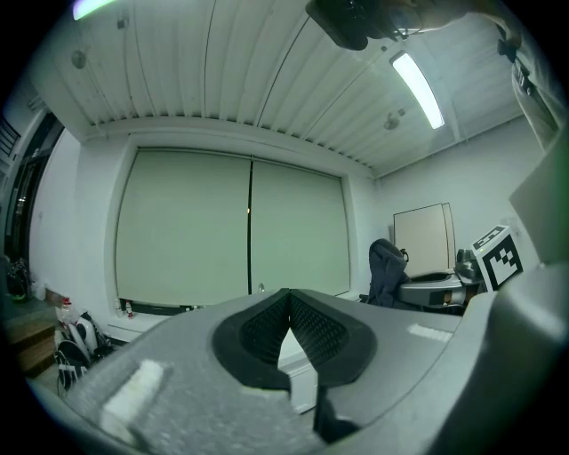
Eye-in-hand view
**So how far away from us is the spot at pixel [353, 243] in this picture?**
2115 millimeters

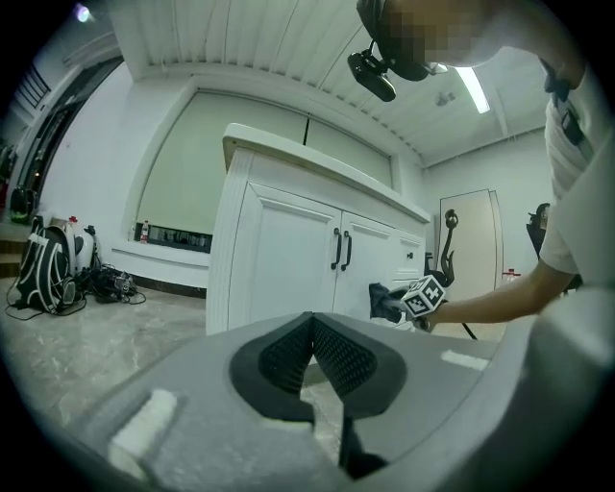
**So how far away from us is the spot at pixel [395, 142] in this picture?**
2112 millimeters

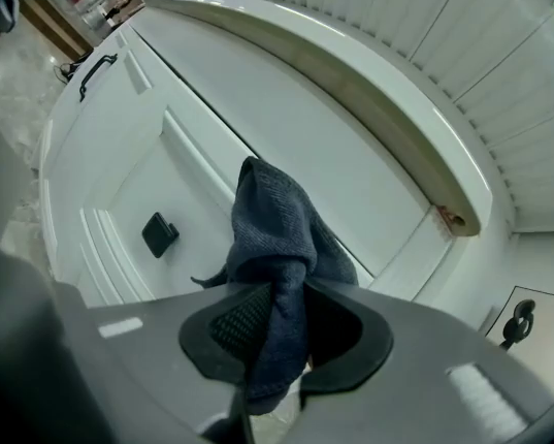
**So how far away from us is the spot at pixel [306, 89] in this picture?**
103 millimeters

